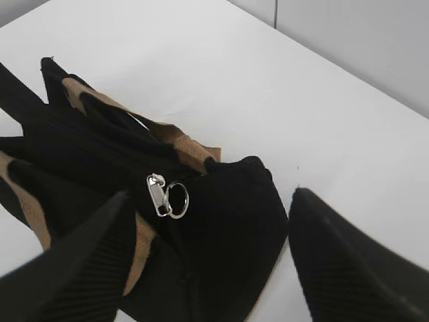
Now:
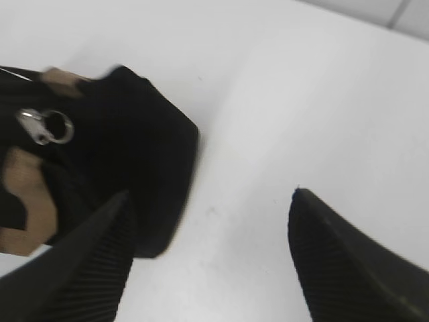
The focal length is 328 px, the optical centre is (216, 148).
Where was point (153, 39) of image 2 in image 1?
[227, 102]
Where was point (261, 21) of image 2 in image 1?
[342, 107]
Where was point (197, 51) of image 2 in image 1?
[269, 123]
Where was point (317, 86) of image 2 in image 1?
[395, 191]
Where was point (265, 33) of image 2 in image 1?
[345, 121]
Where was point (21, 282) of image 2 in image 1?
on the gripper
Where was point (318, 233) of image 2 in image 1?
on the gripper
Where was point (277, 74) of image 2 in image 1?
[351, 167]
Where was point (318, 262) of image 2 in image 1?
on the gripper
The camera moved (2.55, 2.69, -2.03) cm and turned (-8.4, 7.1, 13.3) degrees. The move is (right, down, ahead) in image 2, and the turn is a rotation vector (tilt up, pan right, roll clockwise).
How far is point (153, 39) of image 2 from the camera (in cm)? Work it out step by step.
In image 1: (227, 102)
Lens distortion: small
Corrected for the turn = (227, 102) rotated by (8.4, -7.1, -13.3) degrees = (169, 55)
Parallax in x = 169 - 153 = 16 px
Pixels from centre = 169 - 216 = -47 px
Depth = (focal length * move right - pixels from centre * move ahead) / parallax = (328 * 2.55 - (-47) * (-2.03)) / 16 = (836.4 - 95.41) / 16 = 740.99 / 16 = 46.3 cm
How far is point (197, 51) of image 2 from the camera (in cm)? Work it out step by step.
In image 1: (269, 123)
Lens distortion: small
Corrected for the turn = (269, 123) rotated by (8.4, -7.1, -13.3) degrees = (216, 68)
Parallax in x = 216 - 197 = 19 px
Pixels from centre = 216 - 216 = 0 px
Depth = (focal length * move right - pixels from centre * move ahead) / parallax = (328 * 2.55 - 0 * (-2.03)) / 19 = (836.4 - 0) / 19 = 836.4 / 19 = 44.0 cm
